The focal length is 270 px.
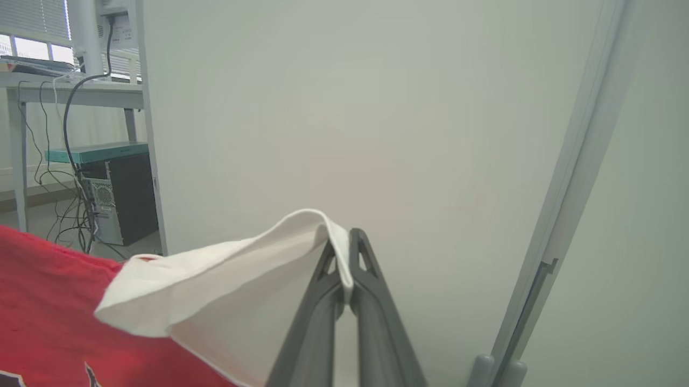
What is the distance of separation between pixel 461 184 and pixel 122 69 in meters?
1.01

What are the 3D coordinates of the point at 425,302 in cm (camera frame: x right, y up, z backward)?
(18.3, -24.7, -58.8)

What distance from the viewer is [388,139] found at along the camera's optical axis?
528mm

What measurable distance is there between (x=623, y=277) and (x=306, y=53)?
72.4cm

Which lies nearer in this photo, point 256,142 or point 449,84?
point 449,84

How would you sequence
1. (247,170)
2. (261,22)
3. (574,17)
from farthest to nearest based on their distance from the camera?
1. (247,170)
2. (261,22)
3. (574,17)

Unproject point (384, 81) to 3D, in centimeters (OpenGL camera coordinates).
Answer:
(7.9, 21.1, -50.3)

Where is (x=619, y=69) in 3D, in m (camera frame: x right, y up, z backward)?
(0.436, 0.194, -0.395)

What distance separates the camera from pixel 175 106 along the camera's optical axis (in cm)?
64.3

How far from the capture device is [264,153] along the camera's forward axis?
61.0 centimetres

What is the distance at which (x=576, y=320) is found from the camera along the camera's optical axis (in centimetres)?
49.7

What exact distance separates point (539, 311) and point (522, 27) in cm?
52.8

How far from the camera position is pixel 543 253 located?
0.49 metres

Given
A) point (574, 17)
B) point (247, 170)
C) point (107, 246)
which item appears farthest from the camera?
point (107, 246)

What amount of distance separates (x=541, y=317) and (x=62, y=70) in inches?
57.98

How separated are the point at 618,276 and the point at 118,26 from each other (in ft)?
4.57

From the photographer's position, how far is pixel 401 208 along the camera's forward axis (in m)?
0.55

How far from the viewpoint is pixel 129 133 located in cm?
124.7

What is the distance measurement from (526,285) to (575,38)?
445 millimetres

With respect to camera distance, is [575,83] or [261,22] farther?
[261,22]

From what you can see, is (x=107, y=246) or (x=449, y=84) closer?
(x=449, y=84)

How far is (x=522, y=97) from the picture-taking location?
44.8 centimetres

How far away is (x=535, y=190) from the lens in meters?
0.47
